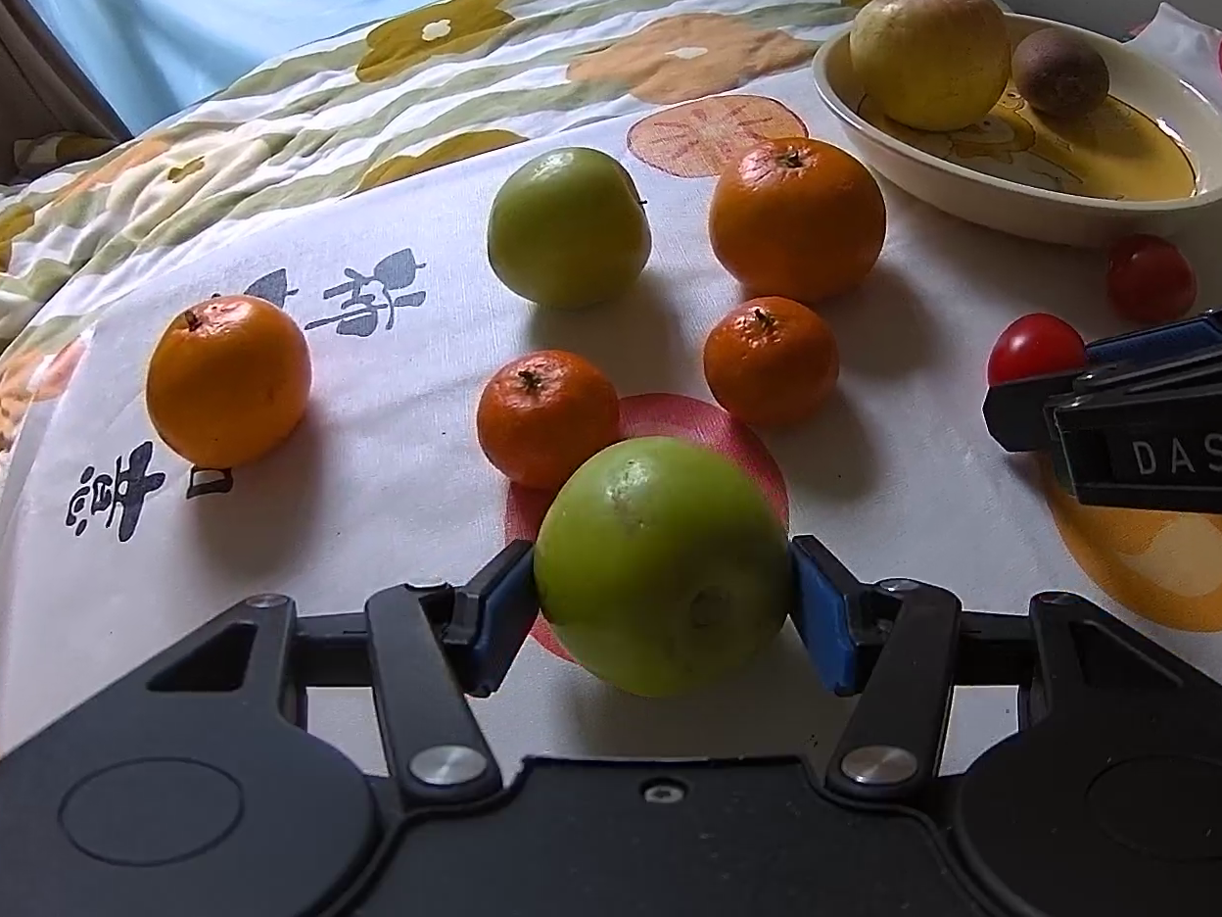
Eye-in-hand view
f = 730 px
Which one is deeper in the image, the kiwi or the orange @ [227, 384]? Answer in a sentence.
The kiwi, it's more distant.
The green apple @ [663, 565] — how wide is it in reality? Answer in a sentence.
I'd say 4.6 centimeters.
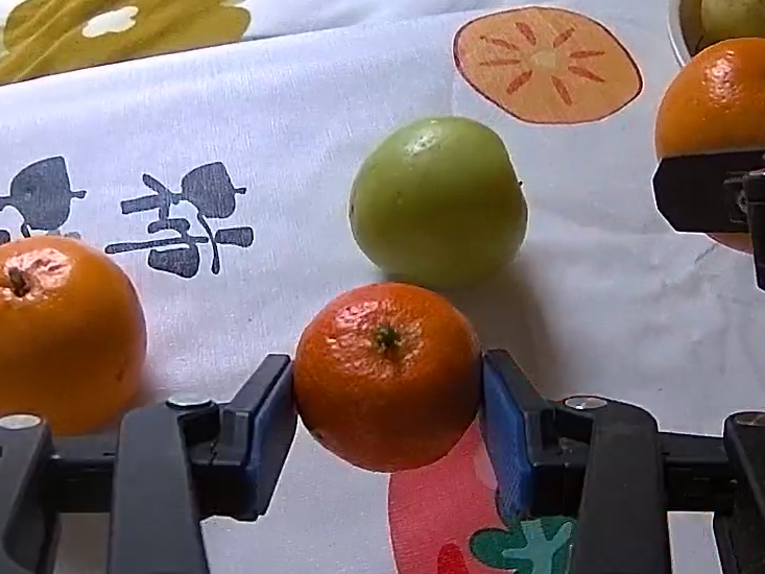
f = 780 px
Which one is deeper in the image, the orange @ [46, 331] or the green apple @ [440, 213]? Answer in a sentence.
The green apple, it's more distant.
